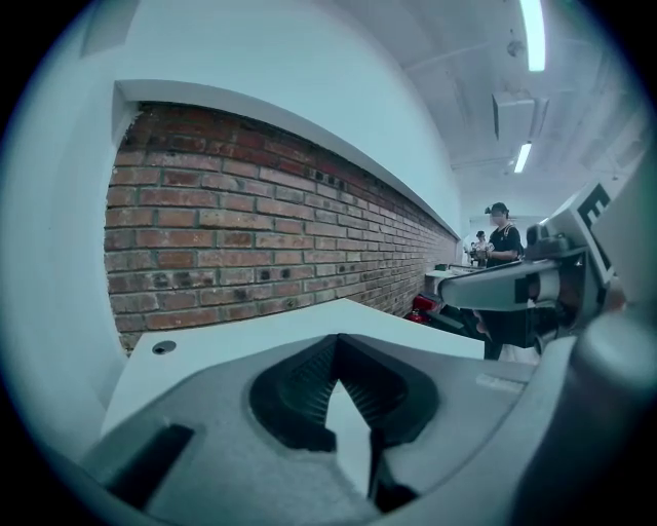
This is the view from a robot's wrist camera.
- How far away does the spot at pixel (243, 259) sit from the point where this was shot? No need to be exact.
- 18 in
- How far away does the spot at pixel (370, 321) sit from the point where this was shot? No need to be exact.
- 21 in
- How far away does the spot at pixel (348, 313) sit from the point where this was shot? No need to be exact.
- 23 in
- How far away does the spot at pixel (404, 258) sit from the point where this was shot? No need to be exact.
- 48 in
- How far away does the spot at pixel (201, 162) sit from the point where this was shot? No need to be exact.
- 13 in
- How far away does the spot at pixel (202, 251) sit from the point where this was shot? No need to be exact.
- 15 in
